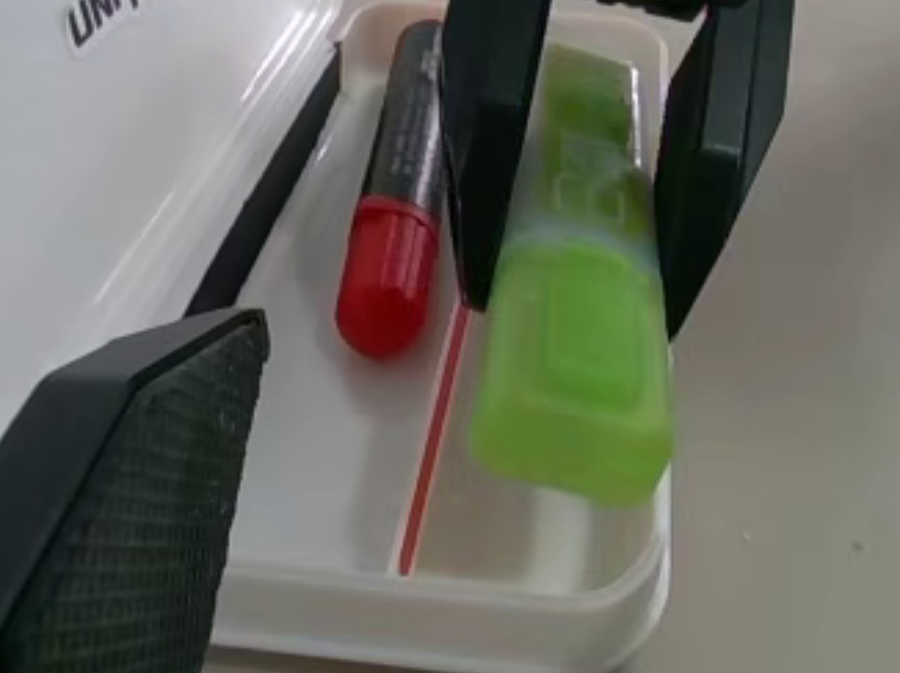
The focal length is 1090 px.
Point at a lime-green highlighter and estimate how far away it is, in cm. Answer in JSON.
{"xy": [575, 365], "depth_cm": 13.9}
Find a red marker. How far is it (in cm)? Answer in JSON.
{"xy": [390, 252], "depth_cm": 21.1}
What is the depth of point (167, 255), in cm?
20.8
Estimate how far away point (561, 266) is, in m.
0.153
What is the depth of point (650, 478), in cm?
14.1
